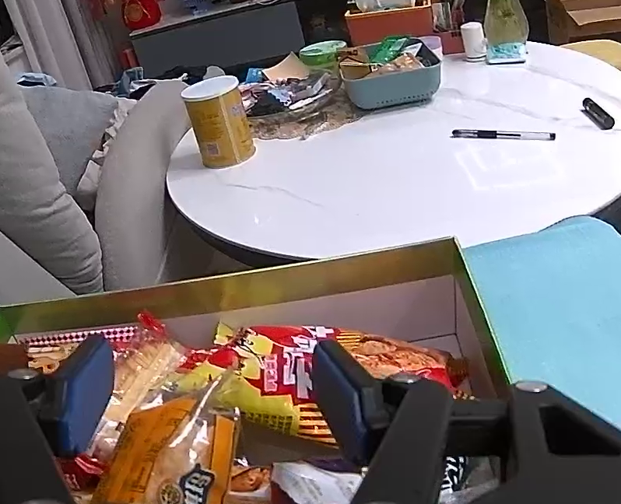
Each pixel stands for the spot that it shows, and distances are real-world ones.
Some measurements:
The vector from point <79, 52> to point <420, 54> has a length of 169 cm.
Point <113, 271> and point <219, 293> are 42 cm apart.
The distance from the camera to point <79, 52> minus the distance to point <296, 64> comes out to 107 cm.
Point <137, 343> lies at a distance from point <525, 299> of about 23 cm.
The depth of point <113, 271> is 69 cm.
Of point <420, 54> and point <219, 293>, the shallower in depth is point <219, 293>.
Seen from the camera, point <525, 299> lies at a depth of 34 cm.
The distance from the camera to point <137, 343> is 29 cm.
